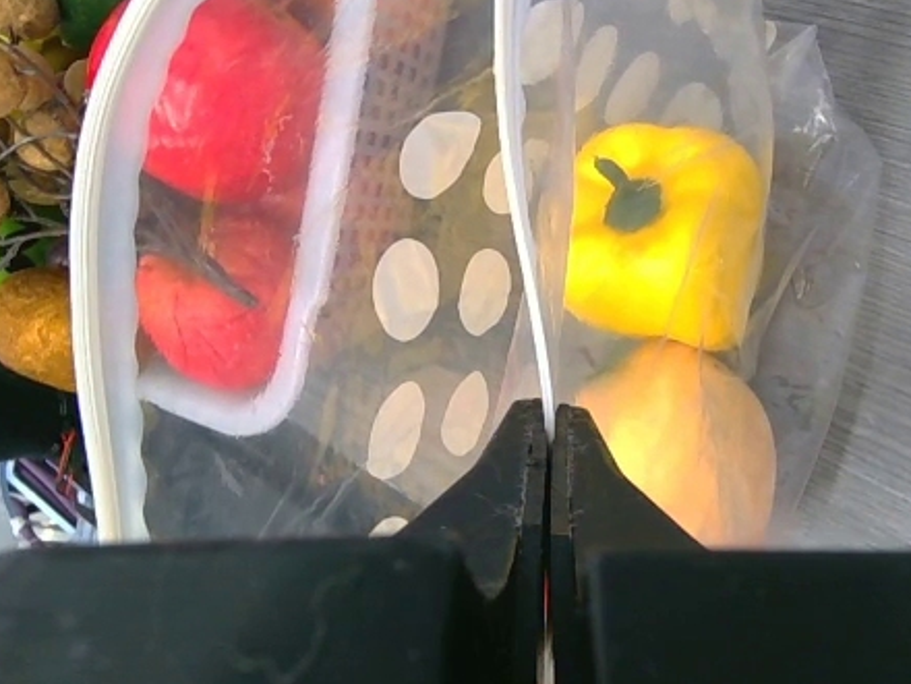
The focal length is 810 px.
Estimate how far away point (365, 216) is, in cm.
28.9
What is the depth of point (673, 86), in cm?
28.8
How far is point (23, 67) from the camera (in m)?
0.26
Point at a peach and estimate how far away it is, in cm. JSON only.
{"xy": [686, 438], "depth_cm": 24.6}
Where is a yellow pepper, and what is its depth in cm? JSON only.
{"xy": [661, 233], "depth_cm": 25.3}
